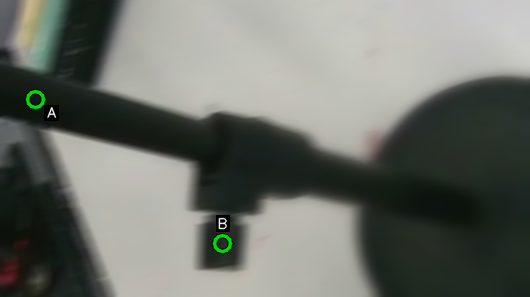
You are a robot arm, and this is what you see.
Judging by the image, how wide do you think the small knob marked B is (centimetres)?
1.2 cm, roughly.
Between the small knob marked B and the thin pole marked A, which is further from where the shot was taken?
The small knob is farther.
